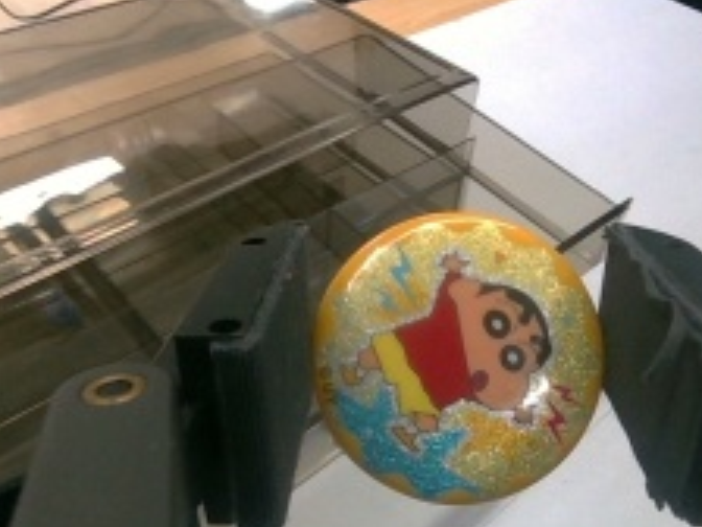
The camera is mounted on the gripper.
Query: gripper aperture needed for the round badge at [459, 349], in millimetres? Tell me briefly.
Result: Just about 39 millimetres.
